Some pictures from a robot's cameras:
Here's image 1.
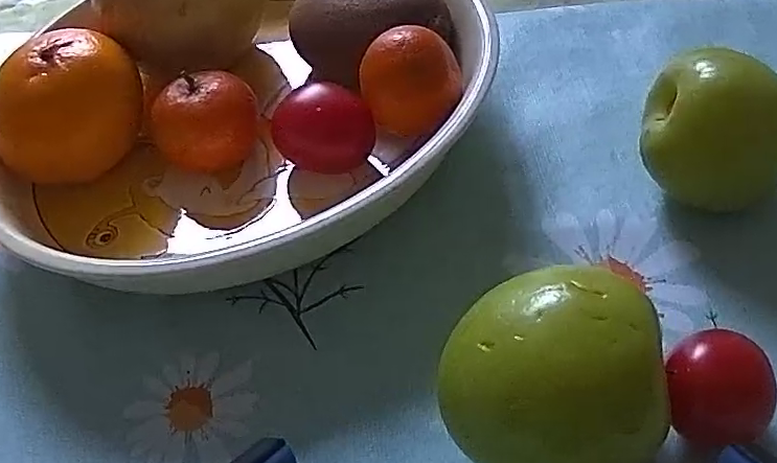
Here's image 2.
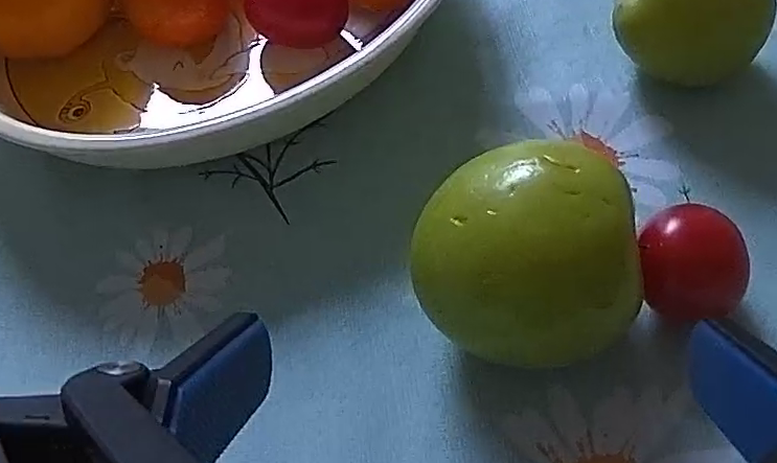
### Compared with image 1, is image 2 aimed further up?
No.

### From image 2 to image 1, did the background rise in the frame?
No.

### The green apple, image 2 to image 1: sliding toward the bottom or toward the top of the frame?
Toward the bottom.

